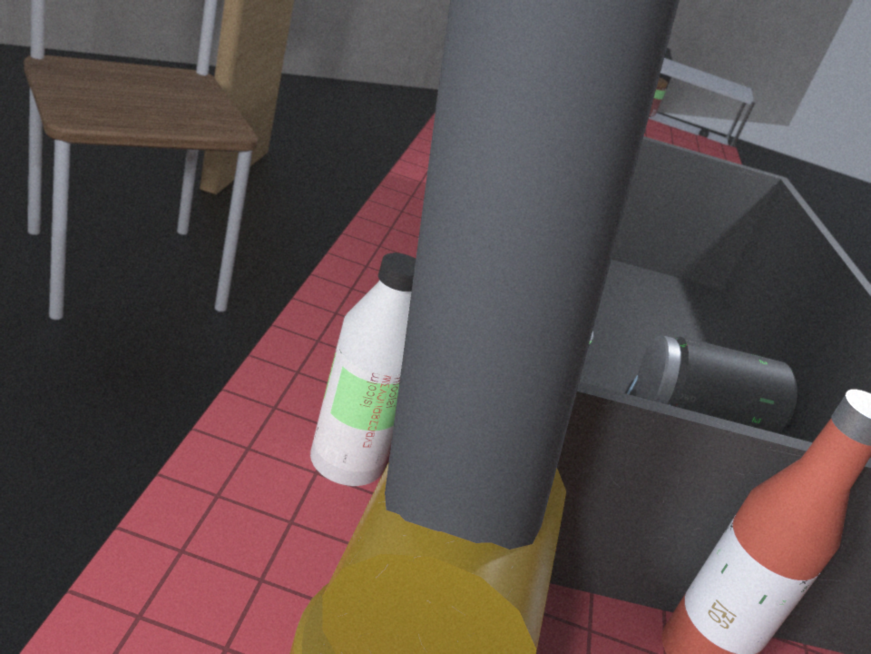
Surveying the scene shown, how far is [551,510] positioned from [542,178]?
21.6 centimetres

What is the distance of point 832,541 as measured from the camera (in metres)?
0.515

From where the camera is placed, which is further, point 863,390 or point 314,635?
point 863,390

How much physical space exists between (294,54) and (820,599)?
3505mm

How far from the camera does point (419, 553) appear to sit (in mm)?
384

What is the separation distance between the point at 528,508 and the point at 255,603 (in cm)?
23.4

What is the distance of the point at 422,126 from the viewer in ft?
11.943

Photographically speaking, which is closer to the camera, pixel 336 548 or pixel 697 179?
pixel 336 548

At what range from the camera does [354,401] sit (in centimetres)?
61.1

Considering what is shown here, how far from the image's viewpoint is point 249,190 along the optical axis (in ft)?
8.862

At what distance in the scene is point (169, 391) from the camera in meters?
1.815

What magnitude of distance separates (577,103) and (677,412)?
304mm

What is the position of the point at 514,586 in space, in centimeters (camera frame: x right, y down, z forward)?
(3.7, 12.0, 39.1)

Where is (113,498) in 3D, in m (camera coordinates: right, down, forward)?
(-0.584, 0.311, 1.536)

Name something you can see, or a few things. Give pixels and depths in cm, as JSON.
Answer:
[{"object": "jar", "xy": [719, 382], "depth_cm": 78.2}]

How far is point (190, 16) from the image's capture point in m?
3.411

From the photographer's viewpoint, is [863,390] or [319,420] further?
[863,390]

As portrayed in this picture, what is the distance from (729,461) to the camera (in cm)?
55.6
